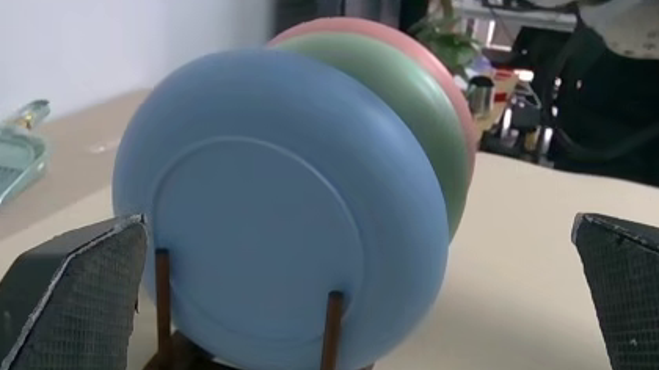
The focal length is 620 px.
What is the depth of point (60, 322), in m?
0.070
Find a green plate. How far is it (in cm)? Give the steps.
Pixel: (361, 57)
Edge pixels: (326, 33), (468, 185)
Size in the image = sqrt((468 - 326)**2 + (185 - 33)**2) = 208 px
Physical size ~ 13.1 cm
Depth = focal length * physical size / size in the image = 620 * 13.1 / 208 = 39.0 cm
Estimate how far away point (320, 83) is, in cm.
27.8
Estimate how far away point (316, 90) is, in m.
0.277
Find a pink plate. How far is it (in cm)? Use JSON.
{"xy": [389, 36], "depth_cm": 40.9}
